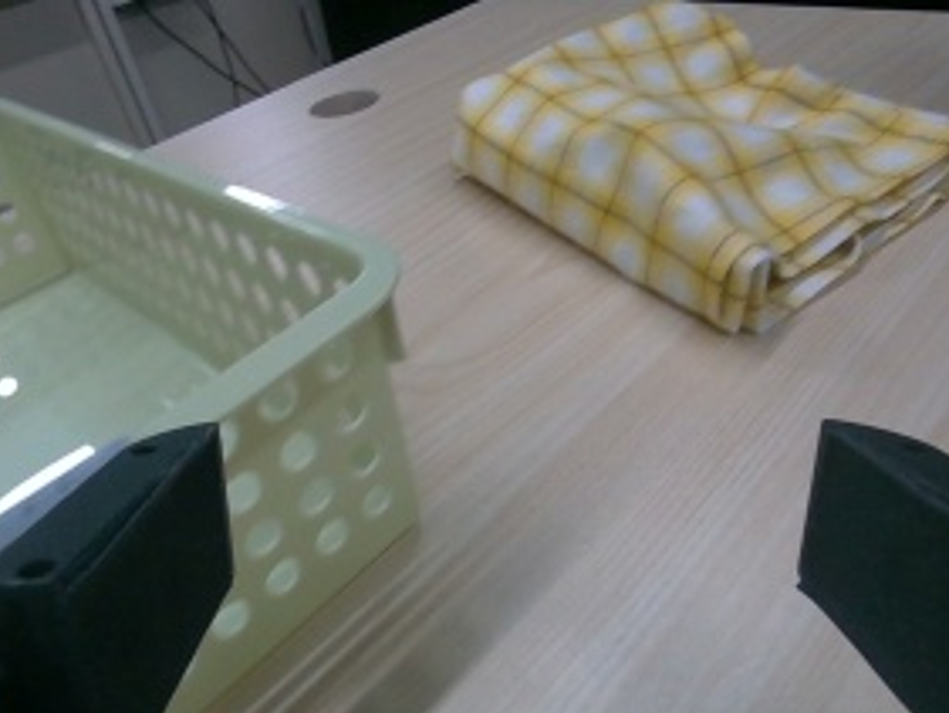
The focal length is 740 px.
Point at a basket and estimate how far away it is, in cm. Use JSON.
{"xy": [82, 302], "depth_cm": 34.0}
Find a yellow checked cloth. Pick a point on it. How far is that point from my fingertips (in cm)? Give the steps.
Where the fingertips would meet: pixel (521, 454), depth: about 11.4 cm
Yellow checked cloth: pixel (714, 167), depth: about 26.6 cm
Ahead = object depth - fingertip depth = 26.6 - 11.4 = 15.2 cm
Right of the fingertips: about 8.3 cm
Down from the fingertips: about -9.5 cm
Distance = sqrt(ahead^2 + right^2 + down^2) = sqrt(15.2^2 + 8.3^2 + (-9.5)^2) = 19.8 cm
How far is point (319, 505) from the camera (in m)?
0.171
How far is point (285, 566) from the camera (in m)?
0.171
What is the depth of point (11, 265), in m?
0.347
